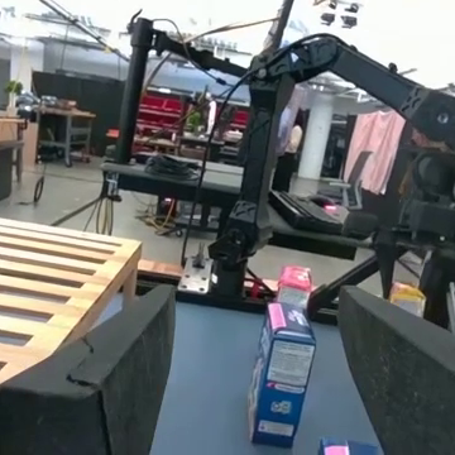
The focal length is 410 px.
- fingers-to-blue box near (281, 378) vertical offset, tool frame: Down 202 mm.
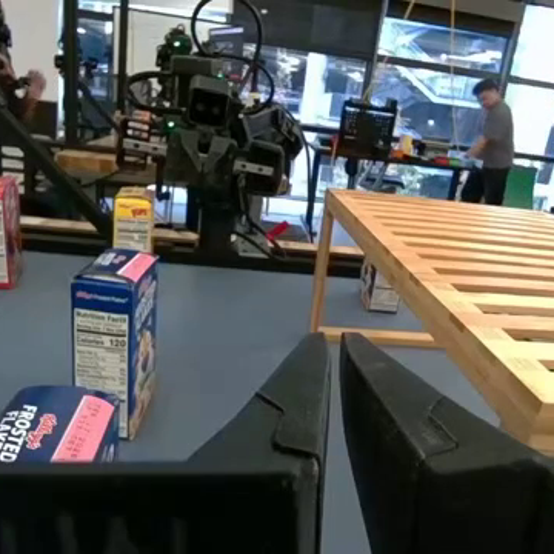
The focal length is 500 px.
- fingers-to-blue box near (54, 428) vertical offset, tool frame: Down 58 mm.
